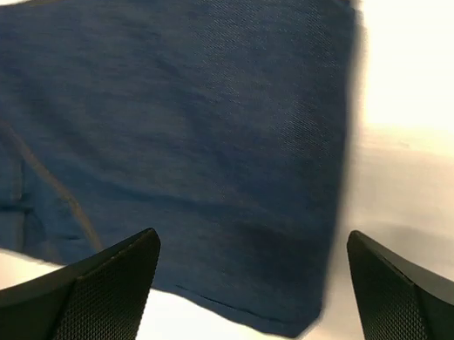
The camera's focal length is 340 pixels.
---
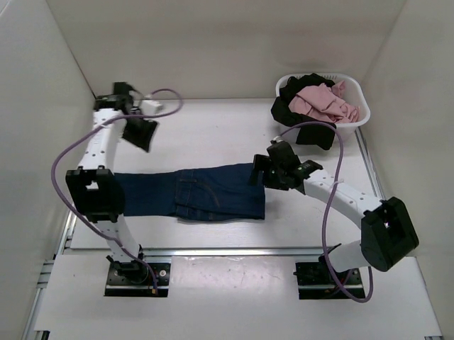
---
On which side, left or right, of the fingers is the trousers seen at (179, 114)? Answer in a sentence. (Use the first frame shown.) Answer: With respect to the fingers, the trousers seen at (179, 114) is located on the left.
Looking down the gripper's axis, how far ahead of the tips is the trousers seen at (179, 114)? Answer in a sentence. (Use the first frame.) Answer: The along-axis distance from the fingertips to the trousers seen at (179, 114) works out to 10 centimetres.
